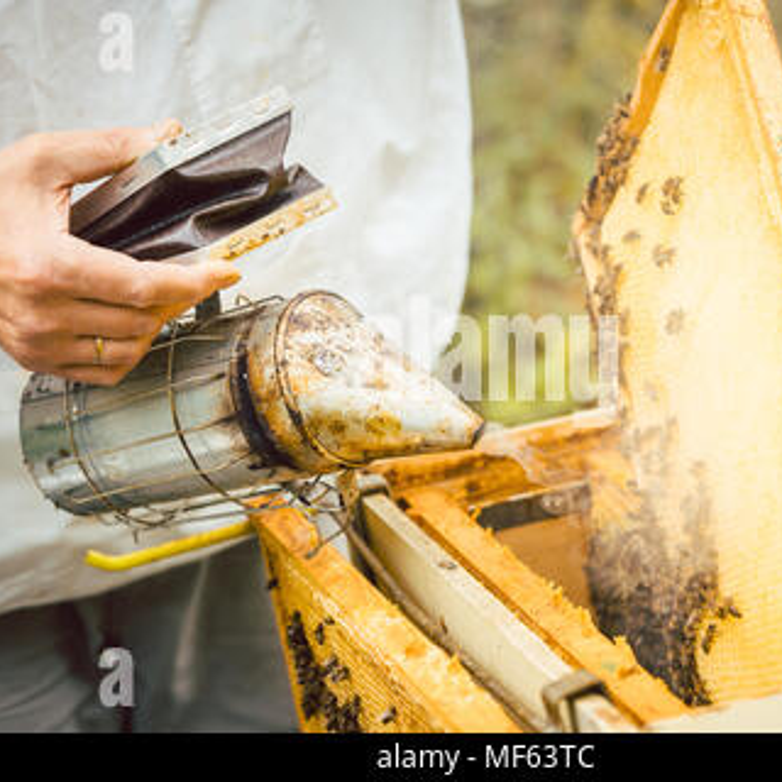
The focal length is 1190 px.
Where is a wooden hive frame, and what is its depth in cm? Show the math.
Location: (360, 646)
Opposite edges: (255, 524), (507, 731)
Size in the image = √((507 - 255)² + (731 - 524)²) = 326 px
Physical size ≈ 17.2 cm
Depth = focal length · physical size / size in the image = 1190 · 17.2 / 326 = 62.8 cm
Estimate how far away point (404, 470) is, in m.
0.761
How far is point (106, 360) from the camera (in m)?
0.594
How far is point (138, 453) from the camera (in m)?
0.616
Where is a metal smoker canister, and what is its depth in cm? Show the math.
Location: (235, 411)
Opposite edges: (25, 450), (431, 377)
Size in the image = √((431 - 25)² + (450 - 377)²) = 413 px
Physical size ≈ 20.8 cm
Depth = focal length · physical size / size in the image = 1190 · 20.8 / 413 = 59.9 cm
